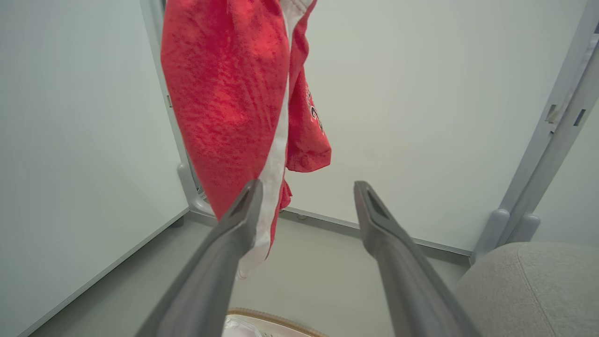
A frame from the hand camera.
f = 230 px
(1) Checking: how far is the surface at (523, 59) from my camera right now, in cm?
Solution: 44.0 cm
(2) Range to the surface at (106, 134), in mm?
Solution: 558 mm
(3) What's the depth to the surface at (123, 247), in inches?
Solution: 25.8 in
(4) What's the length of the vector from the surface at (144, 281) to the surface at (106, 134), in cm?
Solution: 44.8 cm
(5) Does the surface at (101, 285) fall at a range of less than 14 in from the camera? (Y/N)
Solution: N
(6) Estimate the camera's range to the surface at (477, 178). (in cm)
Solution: 57.5 cm
